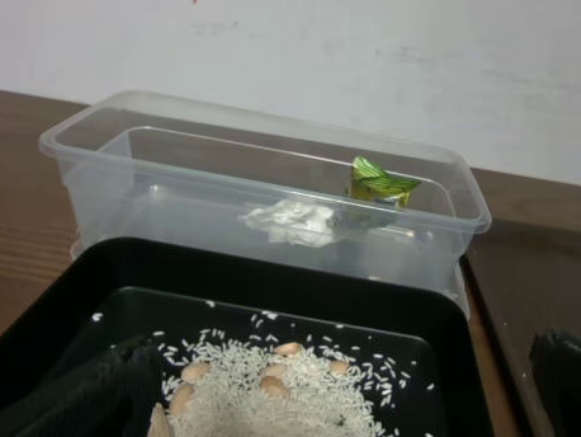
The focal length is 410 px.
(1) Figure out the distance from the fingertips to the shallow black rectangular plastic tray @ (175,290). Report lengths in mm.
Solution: 254
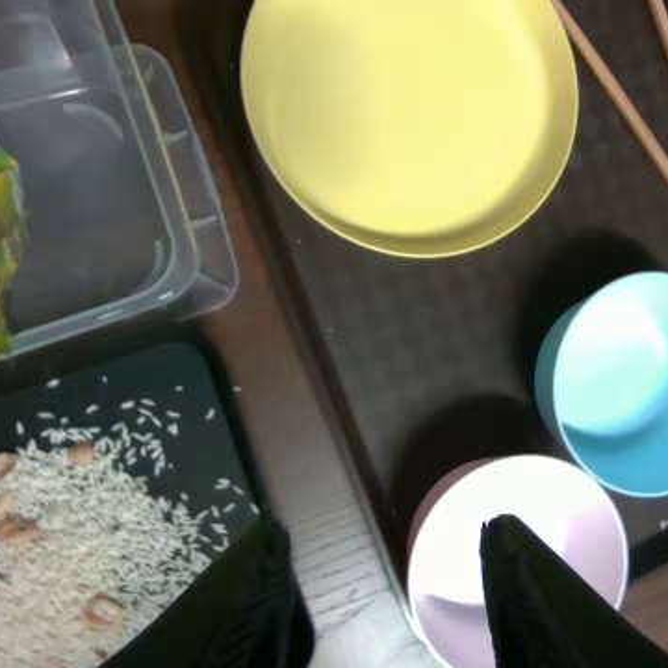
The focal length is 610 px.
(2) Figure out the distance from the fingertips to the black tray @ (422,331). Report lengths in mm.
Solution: 250
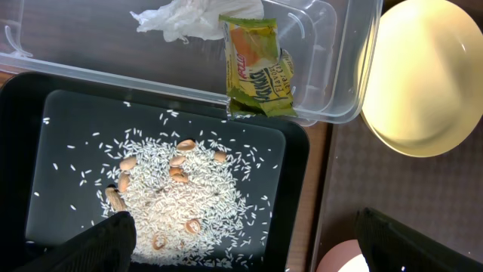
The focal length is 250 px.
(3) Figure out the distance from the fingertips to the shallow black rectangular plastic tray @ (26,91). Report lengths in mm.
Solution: 230
